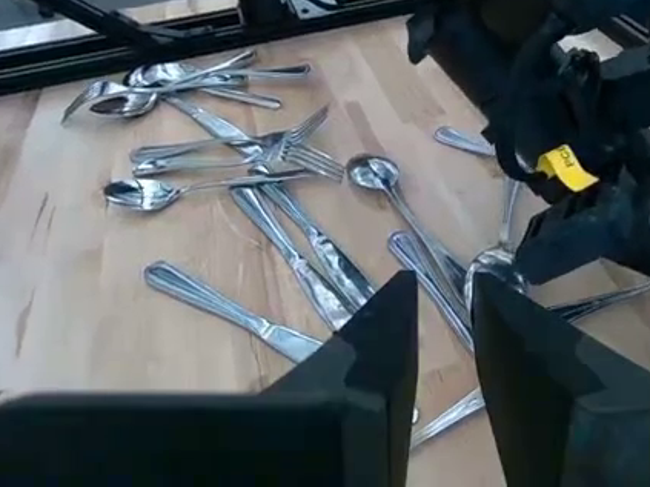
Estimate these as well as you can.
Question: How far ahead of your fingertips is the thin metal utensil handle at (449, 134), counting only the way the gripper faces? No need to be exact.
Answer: about 0.36 meters

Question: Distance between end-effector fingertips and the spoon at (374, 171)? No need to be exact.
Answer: about 0.32 meters

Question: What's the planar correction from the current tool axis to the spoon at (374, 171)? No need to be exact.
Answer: left: 0.03 meters, down: 0.06 meters

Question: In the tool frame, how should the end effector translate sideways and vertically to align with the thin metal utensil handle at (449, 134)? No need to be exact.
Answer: right: 0.03 meters, down: 0.04 meters

